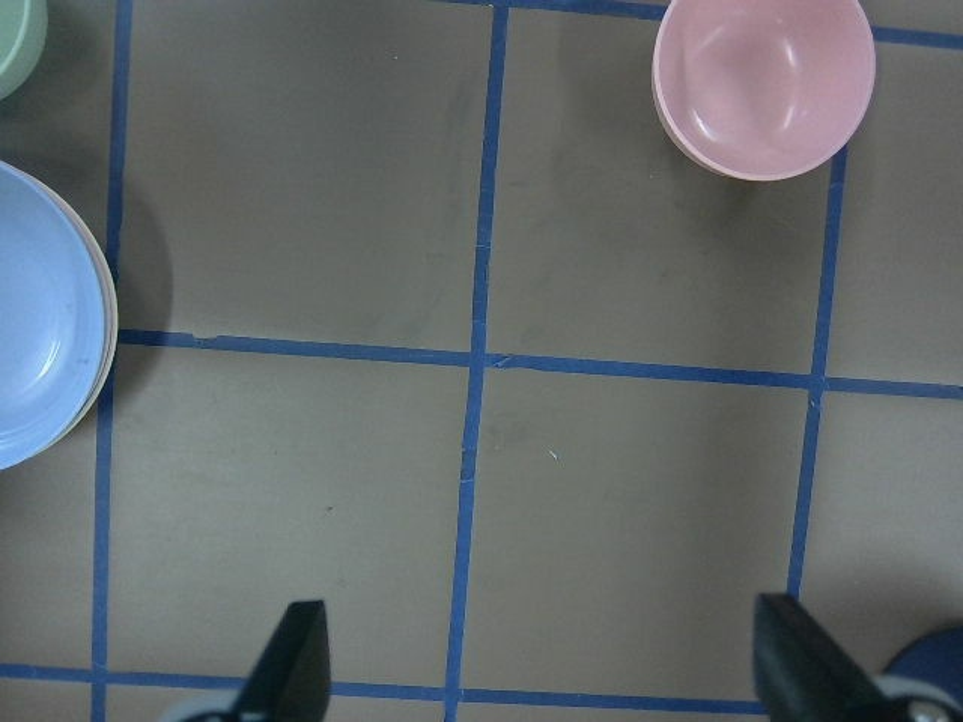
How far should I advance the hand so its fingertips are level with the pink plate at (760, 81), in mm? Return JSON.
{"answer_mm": 330}
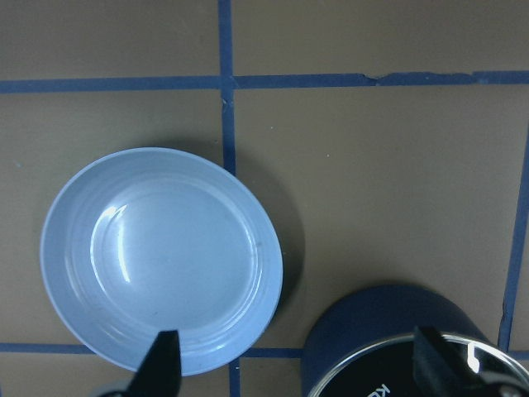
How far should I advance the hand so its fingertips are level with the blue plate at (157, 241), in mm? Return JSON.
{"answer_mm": 171}
